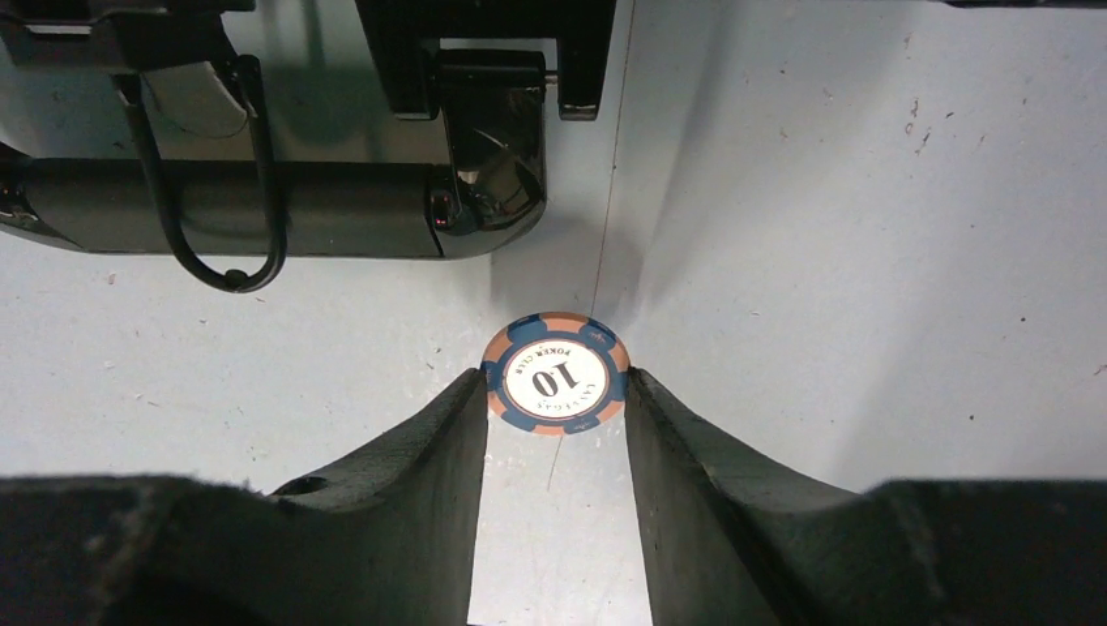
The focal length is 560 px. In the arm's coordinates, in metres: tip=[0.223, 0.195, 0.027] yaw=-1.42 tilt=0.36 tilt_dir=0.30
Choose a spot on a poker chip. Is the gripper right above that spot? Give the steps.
Poker chip: at (555, 365)
Spot straight below the gripper: (556, 379)
Gap right in the picture ≈ 0.000 m
Gap up in the picture ≈ 0.007 m
Picture right, in the arm's axes = (cos(yaw), sin(yaw)) = (cos(-1.42), sin(-1.42)) = (0.150, -0.989)
Picture up, in the arm's axes = (-sin(yaw), cos(yaw)) = (0.989, 0.150)
Move = gap right · picture right + gap up · picture up = 0.000 · (0.150, -0.989) + 0.007 · (0.989, 0.150) = (0.007, 0.001) m
Target = tip + move = (0.223, 0.195) + (0.007, 0.001) = (0.230, 0.196) m
Length of the move = √(0.007² + 0.001²) = 0.007 m
Lined up (within 0.02 m)? 0.007 < 0.02, so yes
